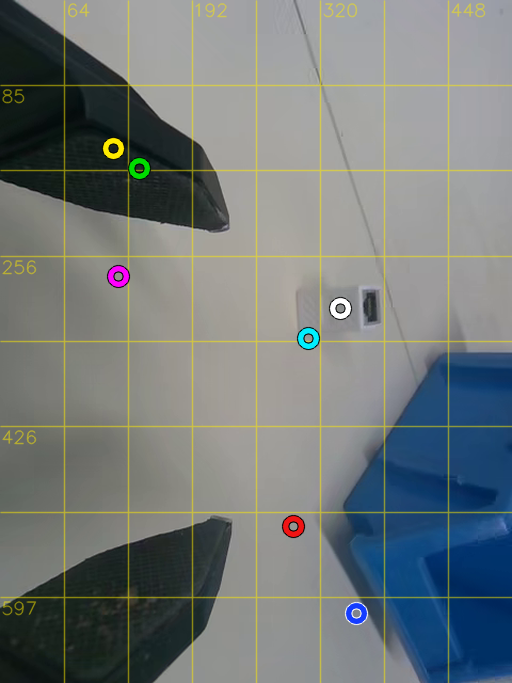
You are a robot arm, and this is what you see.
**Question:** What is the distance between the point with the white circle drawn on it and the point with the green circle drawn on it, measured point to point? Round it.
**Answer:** Approx. 5 inches.

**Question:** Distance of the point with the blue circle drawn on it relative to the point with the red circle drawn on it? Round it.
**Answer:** Approx. 3 inches.

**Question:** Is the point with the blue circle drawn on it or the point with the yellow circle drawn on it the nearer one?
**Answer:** The point with the yellow circle drawn on it.

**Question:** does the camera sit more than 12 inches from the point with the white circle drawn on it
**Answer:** No.

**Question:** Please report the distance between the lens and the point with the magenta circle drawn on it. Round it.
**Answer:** Approx. 5 inches.

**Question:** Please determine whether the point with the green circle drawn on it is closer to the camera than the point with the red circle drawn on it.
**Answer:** Yes.

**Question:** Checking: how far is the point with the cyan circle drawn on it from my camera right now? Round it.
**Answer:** Approx. 8 inches.

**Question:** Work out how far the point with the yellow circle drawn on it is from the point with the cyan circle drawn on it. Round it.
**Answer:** Approx. 6 inches.

